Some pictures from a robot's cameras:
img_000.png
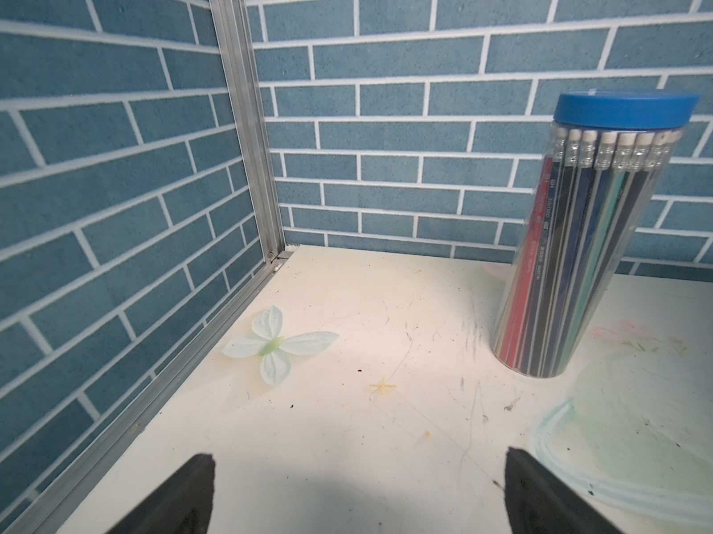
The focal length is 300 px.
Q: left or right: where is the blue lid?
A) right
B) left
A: A
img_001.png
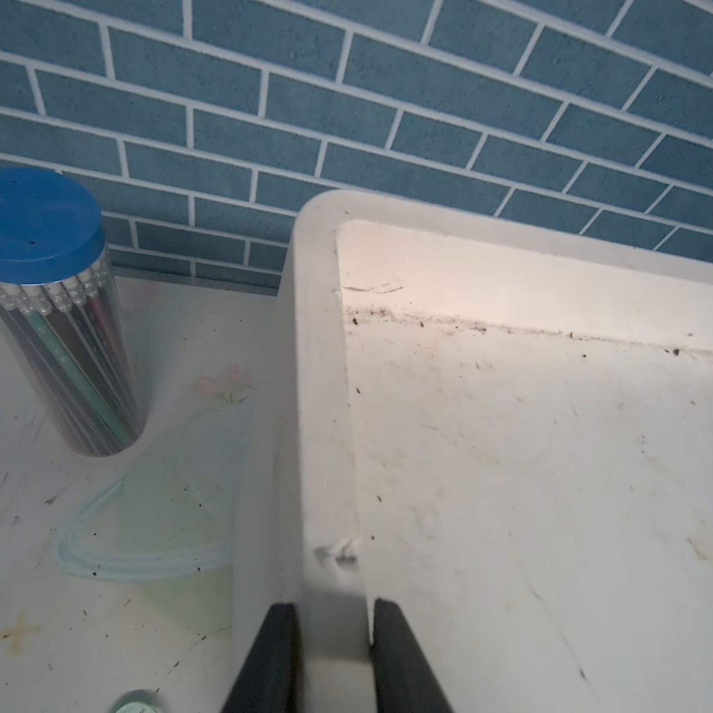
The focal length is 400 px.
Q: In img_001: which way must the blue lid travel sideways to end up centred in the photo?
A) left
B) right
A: B
